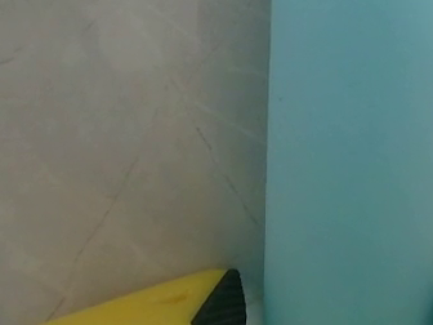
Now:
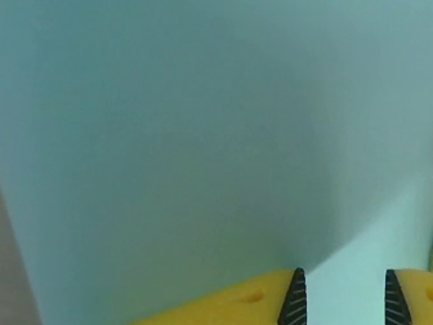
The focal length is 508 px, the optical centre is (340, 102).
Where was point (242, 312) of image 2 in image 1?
on the gripper
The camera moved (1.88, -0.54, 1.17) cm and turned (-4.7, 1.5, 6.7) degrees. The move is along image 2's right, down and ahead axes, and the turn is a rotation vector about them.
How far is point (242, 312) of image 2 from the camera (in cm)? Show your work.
In image 1: it moves with the camera, so can't triangulate
Depth ≈ 7.2 cm
